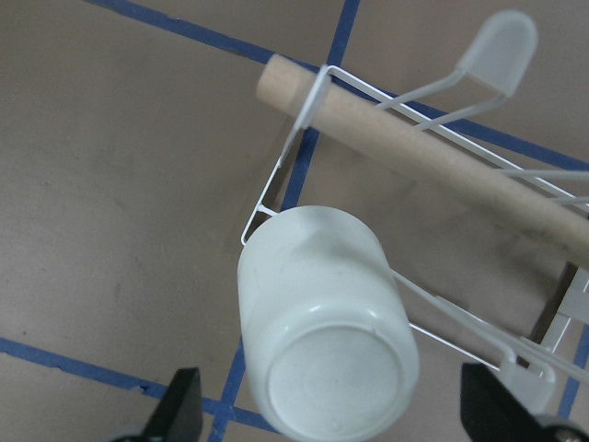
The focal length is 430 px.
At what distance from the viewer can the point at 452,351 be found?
11.83 inches

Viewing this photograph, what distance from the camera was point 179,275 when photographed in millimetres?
287

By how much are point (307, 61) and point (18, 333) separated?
26.4cm

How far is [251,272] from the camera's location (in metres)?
0.176

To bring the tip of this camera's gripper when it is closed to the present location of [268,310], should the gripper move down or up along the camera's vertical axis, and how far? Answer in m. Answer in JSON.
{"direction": "up", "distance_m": 0.028}

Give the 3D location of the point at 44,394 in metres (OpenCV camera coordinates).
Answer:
(-0.170, 0.117, 0.288)

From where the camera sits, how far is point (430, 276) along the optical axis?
297 millimetres

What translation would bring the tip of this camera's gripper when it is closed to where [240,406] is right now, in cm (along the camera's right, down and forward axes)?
(-5.1, 7.0, 13.6)

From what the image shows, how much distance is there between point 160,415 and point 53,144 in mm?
226

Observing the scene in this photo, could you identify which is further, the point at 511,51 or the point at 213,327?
the point at 213,327

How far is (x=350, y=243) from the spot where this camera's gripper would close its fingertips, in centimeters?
5.1

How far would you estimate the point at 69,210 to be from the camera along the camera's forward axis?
280mm

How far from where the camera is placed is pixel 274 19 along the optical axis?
0.280m

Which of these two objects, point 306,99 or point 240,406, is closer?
point 306,99

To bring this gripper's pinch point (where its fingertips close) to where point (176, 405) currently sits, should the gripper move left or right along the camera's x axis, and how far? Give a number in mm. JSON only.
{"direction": "left", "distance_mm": 46}

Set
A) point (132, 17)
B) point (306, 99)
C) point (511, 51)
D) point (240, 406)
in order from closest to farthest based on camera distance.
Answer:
1. point (306, 99)
2. point (511, 51)
3. point (132, 17)
4. point (240, 406)

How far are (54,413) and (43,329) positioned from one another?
5.9 centimetres

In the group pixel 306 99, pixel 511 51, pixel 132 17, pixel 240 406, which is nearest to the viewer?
pixel 306 99

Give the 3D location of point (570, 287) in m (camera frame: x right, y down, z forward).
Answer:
(0.193, 0.046, 0.299)

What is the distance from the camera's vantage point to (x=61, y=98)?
27.5 cm

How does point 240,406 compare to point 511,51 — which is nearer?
point 511,51

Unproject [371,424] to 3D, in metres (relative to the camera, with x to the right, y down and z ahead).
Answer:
(0.025, 0.067, 0.142)

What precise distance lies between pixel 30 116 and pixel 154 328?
0.160m

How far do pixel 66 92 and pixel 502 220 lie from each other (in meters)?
0.270

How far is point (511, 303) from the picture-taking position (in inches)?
11.82

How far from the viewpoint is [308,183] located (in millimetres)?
287

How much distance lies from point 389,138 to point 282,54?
7.42 inches
